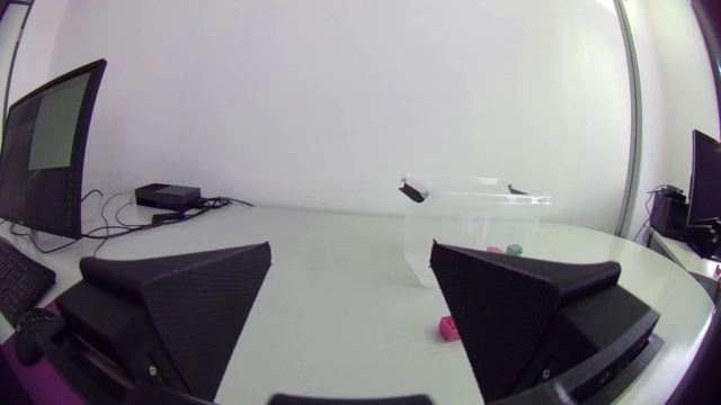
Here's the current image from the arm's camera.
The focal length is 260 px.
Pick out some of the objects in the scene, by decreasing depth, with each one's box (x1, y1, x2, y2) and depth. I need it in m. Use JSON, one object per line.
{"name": "clear plastic box", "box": [402, 174, 551, 287], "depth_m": 0.370}
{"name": "pink cube", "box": [438, 316, 460, 341], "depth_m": 0.277}

